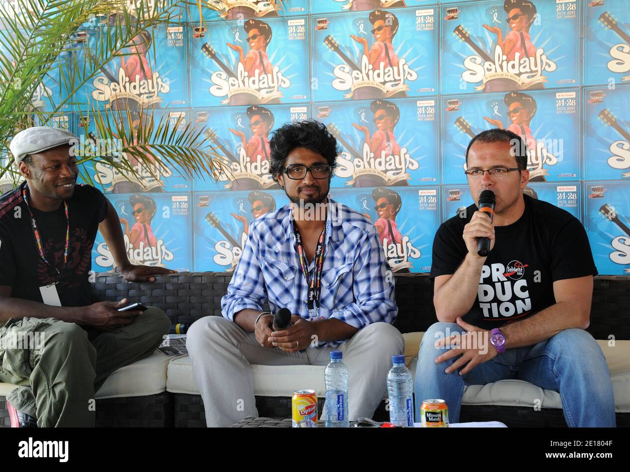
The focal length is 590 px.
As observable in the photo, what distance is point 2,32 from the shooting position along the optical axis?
270cm

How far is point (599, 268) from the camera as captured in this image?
2.89 m

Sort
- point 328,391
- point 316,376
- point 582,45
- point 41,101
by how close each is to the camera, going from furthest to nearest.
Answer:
point 41,101
point 582,45
point 316,376
point 328,391

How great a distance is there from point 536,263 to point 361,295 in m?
0.65

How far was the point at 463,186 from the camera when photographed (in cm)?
302

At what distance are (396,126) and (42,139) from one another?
1.67 metres

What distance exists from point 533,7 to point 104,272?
8.32 feet

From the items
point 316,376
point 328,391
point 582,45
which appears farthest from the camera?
point 582,45

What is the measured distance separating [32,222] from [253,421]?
130cm

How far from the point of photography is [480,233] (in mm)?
1907

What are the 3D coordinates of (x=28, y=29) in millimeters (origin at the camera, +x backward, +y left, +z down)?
(-2821, 1362, -983)

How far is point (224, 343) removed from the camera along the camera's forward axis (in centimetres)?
216

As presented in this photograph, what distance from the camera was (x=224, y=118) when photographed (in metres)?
3.23

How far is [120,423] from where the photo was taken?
2219mm

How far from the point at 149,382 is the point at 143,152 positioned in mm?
1267

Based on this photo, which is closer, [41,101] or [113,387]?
[113,387]

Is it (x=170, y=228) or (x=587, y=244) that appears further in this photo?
(x=170, y=228)

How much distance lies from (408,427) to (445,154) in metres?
1.88

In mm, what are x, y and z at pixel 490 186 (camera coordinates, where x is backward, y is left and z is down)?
(-2082, -615, -175)

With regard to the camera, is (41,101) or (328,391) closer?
(328,391)

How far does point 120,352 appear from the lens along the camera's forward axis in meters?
2.26

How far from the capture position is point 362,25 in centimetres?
305

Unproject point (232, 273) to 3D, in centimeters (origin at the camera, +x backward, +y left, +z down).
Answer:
(-278, 39, 17)
